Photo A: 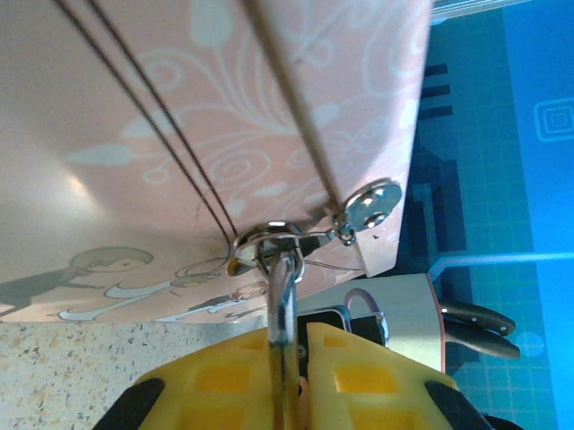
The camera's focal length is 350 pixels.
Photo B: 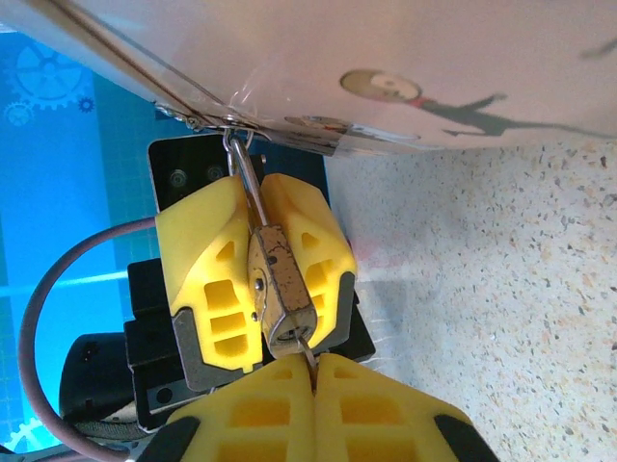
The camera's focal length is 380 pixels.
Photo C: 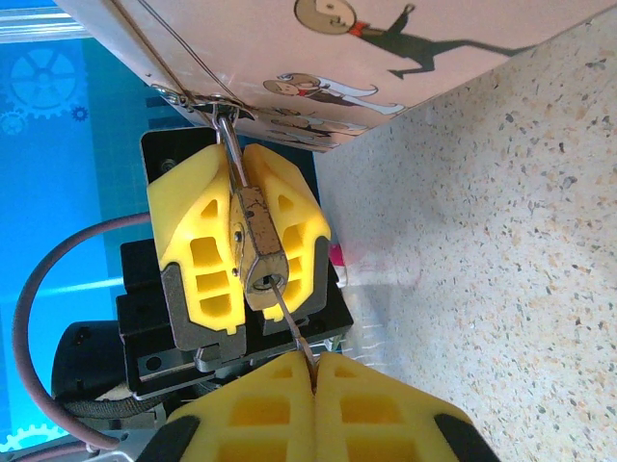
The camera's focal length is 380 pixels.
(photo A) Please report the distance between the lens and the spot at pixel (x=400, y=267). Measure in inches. 26.6
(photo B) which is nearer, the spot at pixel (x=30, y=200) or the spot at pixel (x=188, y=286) spot at pixel (x=188, y=286)
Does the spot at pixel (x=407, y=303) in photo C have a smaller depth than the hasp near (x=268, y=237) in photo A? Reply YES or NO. NO
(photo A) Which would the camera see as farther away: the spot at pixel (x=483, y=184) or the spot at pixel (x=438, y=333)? spot at pixel (x=483, y=184)
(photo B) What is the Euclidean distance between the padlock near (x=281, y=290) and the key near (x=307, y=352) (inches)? 0.6
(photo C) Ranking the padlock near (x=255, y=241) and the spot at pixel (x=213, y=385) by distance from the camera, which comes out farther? spot at pixel (x=213, y=385)
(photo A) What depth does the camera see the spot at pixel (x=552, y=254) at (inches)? 24.0
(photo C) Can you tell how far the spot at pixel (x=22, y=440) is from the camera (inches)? 26.1
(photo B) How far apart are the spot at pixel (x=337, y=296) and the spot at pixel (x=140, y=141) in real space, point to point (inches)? 27.6
